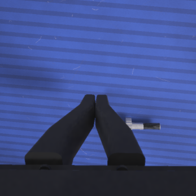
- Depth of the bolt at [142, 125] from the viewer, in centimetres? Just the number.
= 19.5
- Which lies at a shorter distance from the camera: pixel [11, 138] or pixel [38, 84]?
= pixel [38, 84]
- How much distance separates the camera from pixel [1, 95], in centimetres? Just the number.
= 20.9
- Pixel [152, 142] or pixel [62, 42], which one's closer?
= pixel [62, 42]
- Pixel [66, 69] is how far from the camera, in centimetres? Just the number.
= 18.8
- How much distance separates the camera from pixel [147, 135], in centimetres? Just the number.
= 21.4
